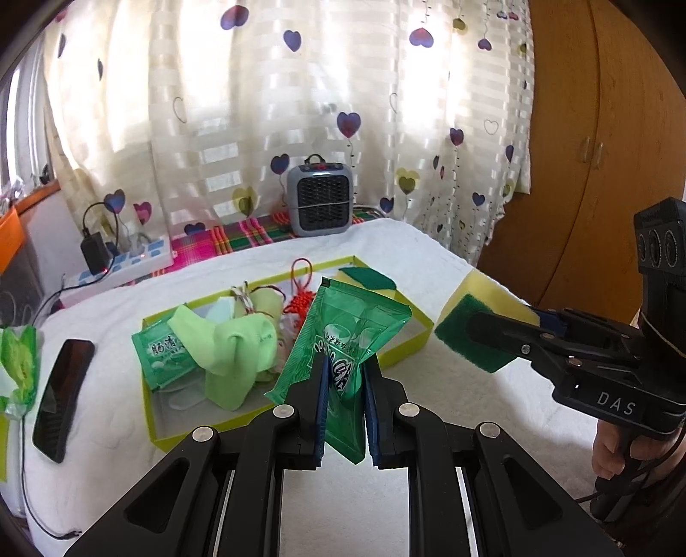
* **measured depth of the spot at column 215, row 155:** 16.3 in
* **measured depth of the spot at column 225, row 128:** 15.7 in
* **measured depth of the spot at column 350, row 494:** 6.1 in
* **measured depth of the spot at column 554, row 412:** 7.7 in
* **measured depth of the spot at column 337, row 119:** 19.5 in
